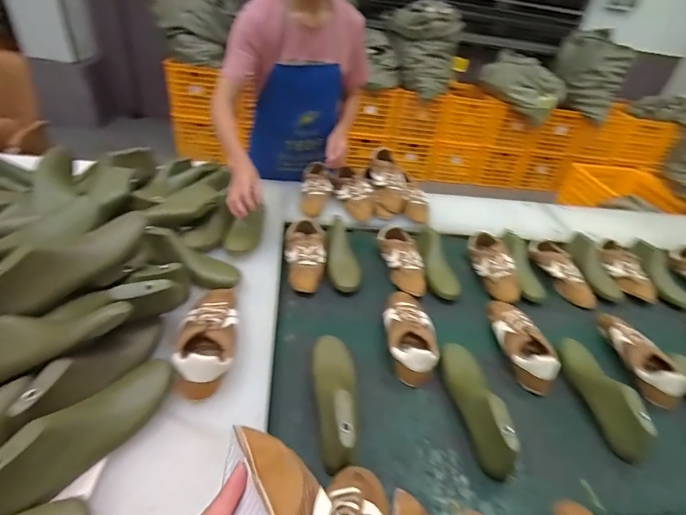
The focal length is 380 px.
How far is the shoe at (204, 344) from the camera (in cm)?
72.3
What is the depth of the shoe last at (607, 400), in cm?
78.3
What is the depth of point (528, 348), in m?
0.861
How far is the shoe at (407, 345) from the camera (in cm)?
87.8
